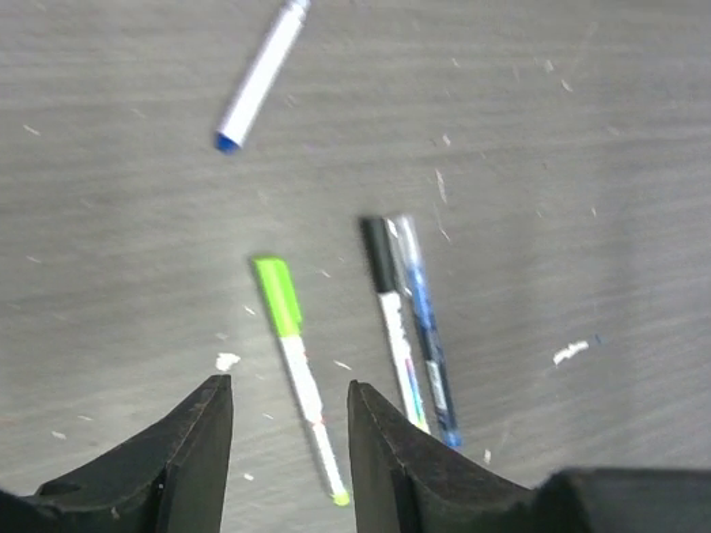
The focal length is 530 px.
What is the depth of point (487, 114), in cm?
30.2
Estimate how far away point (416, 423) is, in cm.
30.3
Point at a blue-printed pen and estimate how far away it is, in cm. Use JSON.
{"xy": [401, 227], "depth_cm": 28.3}
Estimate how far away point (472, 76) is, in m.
0.295
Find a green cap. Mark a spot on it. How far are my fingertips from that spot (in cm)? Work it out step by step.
Where the fingertips would meet: at (287, 389), depth ≈ 14.9 cm
Green cap: at (272, 271), depth ≈ 25.5 cm
Forward = object depth - fingertip depth = 25.5 - 14.9 = 10.6 cm
Right of the fingertips ≈ -0.9 cm
Down from the fingertips ≈ -4.4 cm
Distance = sqrt(forward^2 + right^2 + down^2) = sqrt(10.6^2 + (-0.9)^2 + (-4.4)^2) = 11.5 cm
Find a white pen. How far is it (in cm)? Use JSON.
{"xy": [254, 89], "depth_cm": 24.4}
